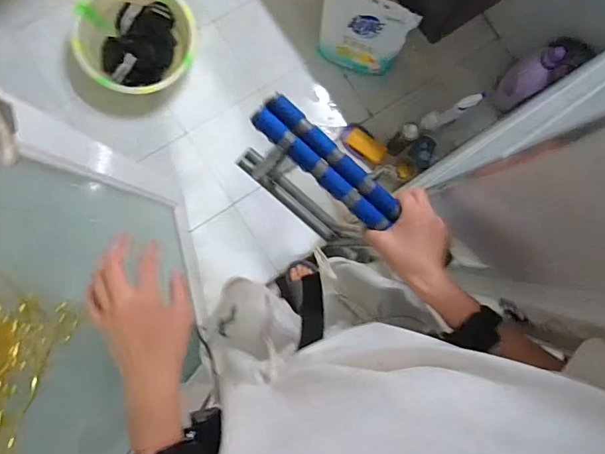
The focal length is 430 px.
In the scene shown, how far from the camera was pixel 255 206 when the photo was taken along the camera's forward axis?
1.547 metres

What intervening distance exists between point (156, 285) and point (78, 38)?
52.71 inches

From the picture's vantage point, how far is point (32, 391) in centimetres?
57.8

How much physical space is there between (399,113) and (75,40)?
43.49 inches

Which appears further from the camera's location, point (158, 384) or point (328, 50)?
point (328, 50)

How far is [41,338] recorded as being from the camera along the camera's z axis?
0.614 metres

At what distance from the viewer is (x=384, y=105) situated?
155.0 cm

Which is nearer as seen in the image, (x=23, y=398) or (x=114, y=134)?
(x=23, y=398)

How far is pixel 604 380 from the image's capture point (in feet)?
0.925

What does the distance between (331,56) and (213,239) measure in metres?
0.770

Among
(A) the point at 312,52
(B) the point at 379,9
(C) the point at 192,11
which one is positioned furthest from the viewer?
(A) the point at 312,52

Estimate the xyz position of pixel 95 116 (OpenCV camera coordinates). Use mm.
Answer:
(-698, -376, 1538)

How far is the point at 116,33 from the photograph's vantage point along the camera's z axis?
151.0cm

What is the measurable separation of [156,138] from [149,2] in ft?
1.519

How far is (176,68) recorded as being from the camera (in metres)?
1.519

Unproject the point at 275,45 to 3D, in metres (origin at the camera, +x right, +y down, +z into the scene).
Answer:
(-0.091, -0.643, 1.522)

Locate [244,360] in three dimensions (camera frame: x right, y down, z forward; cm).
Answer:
(-7.9, 18.8, 62.1)

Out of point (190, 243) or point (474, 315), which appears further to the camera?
point (190, 243)

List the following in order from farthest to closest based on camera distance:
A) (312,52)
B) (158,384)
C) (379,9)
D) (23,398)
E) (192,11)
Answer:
(312,52) > (192,11) > (379,9) > (23,398) > (158,384)

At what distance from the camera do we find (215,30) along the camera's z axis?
150.7cm

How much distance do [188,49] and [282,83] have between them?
1.087 ft

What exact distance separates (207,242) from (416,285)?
1170 millimetres

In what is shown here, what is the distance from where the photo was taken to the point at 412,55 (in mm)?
1379
